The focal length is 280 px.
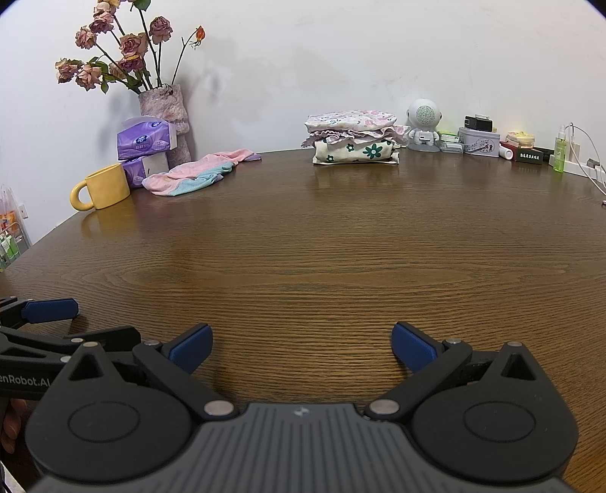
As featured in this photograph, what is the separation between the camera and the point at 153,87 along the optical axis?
1.981 ft

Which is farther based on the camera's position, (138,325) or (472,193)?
(472,193)

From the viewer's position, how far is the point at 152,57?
1.814ft

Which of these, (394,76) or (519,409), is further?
(394,76)

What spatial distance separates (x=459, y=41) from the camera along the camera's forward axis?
503mm

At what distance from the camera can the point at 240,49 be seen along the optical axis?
608mm

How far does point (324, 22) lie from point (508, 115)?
1.872 ft

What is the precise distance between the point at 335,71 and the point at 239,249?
23.65 inches

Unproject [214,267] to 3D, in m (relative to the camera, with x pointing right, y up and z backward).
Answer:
(-0.081, -0.011, -0.247)

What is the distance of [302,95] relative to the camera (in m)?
0.662

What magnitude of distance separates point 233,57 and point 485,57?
0.704 m

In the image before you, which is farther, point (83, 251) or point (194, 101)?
point (194, 101)

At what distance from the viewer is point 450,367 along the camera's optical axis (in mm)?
69

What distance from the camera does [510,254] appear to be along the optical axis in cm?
21.4

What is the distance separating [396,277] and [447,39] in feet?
2.396

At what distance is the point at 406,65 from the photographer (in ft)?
1.891

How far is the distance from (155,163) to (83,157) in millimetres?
593

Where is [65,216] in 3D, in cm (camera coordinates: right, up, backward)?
(-113.5, 18.4, -98.4)

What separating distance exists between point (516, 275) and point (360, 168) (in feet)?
1.154

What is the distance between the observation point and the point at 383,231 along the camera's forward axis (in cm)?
27.3

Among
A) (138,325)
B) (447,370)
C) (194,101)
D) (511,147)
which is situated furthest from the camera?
(194,101)

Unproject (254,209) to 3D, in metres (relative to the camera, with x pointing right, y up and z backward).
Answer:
(-0.063, 0.059, -0.359)

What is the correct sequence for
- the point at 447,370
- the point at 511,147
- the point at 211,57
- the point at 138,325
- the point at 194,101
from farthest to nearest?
the point at 194,101 > the point at 211,57 > the point at 511,147 > the point at 138,325 > the point at 447,370
